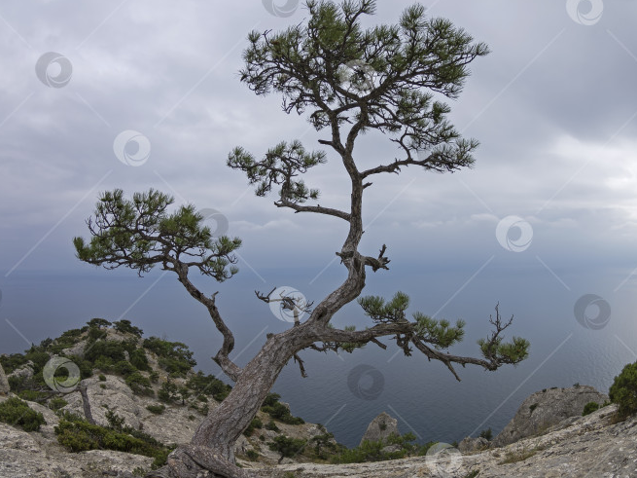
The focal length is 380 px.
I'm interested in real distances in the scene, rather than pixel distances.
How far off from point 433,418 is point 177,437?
4089cm

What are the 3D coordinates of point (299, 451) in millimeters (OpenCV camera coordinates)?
(-1296, 14795, 26367)

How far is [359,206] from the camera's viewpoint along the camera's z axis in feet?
32.9

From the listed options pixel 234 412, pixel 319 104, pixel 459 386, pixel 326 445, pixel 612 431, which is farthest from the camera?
pixel 459 386

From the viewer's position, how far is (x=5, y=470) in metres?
7.47

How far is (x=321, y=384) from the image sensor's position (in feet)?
236

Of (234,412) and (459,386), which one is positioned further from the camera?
(459,386)

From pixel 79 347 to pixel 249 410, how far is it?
1191 inches

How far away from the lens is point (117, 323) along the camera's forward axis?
39985mm

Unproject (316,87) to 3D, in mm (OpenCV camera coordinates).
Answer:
(-24, -3863, 9711)

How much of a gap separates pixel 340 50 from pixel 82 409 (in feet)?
62.5

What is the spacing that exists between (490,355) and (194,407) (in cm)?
2510

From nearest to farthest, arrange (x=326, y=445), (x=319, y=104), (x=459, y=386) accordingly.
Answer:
(x=319, y=104) < (x=326, y=445) < (x=459, y=386)

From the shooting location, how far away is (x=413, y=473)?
7.91 m

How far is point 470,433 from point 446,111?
46917mm

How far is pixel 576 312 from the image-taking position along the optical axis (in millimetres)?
14114

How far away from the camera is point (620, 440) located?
5.74 meters

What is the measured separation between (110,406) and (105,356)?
967 cm

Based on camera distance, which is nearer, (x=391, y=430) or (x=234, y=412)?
(x=234, y=412)

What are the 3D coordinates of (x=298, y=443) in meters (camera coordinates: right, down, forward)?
(-1.37, 14.29, 26.46)

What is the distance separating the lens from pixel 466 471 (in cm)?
755

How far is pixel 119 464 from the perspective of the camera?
9315 mm

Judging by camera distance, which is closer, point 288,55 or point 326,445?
point 288,55
